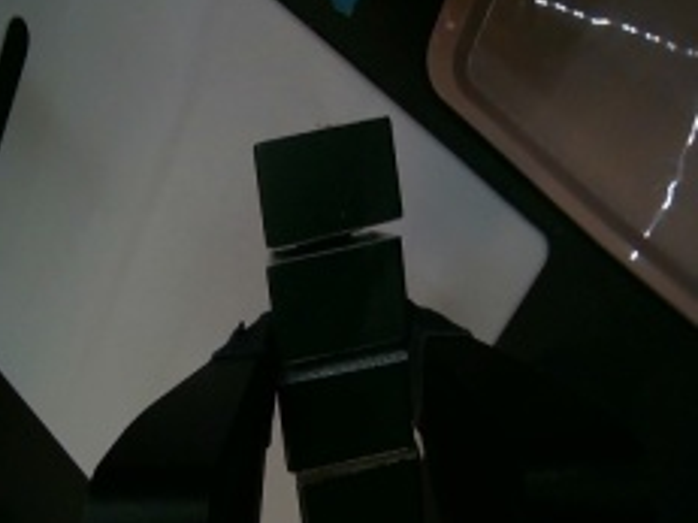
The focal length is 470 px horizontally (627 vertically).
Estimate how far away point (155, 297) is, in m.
0.318
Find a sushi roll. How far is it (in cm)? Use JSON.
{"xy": [327, 222], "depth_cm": 12.0}
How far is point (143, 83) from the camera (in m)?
0.308
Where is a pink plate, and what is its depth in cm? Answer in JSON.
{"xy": [599, 77], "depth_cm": 22.2}
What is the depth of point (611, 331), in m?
0.229
